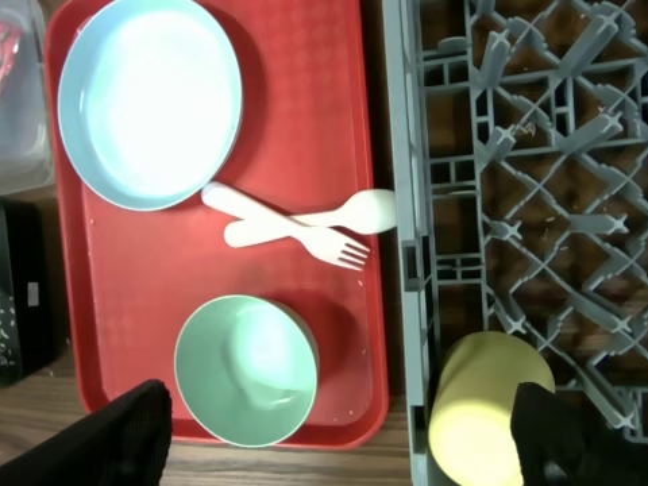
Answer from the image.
Input: In this picture, how far from the camera is pixel (100, 367)?
A: 86 centimeters B: 43 centimeters C: 171 centimeters
Output: B
Input: Is the separation between pixel (519, 312) and the camera under 20 centimeters?
A: Yes B: No
Output: B
Input: Which is farther away in this picture, pixel (43, 255) or pixel (282, 53)?
A: pixel (282, 53) B: pixel (43, 255)
Output: B
Input: Please tell me whether pixel (315, 184) or pixel (138, 411) is farther from the camera.
A: pixel (138, 411) B: pixel (315, 184)
Output: B
Input: What's the depth to pixel (358, 443)?
A: 34 centimeters B: 23 centimeters
Output: A
